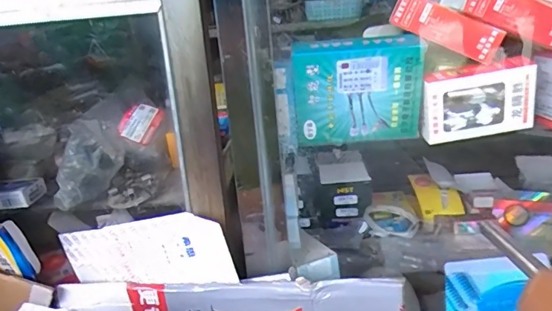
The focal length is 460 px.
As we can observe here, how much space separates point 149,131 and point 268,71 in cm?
27.2

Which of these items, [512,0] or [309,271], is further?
[309,271]

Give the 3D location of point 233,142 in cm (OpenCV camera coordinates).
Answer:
(-4.6, -1.4, 49.2)

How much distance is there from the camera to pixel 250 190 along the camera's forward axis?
505 mm

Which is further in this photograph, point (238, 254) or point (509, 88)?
point (238, 254)

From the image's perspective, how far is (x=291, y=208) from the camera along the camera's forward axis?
55.0cm

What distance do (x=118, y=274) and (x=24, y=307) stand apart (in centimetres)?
11.1

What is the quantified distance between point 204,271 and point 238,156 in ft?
0.44

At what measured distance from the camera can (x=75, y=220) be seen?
22.83 inches

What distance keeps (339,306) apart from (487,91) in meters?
0.28

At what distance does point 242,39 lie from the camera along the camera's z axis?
46.6 centimetres

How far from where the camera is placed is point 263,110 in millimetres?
489

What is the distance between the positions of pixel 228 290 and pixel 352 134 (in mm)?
223

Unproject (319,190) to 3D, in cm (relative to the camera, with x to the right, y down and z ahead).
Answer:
(8.3, 6.8, 87.4)

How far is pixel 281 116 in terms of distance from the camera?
0.50 m

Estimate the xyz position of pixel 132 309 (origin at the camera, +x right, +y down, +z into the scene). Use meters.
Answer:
(-0.165, 0.178, 0.525)

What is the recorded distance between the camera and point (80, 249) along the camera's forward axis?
531 millimetres

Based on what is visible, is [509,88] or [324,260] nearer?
[509,88]

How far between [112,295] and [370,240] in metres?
0.41

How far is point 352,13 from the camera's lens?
5.303 feet

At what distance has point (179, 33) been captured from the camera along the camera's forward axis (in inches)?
18.48
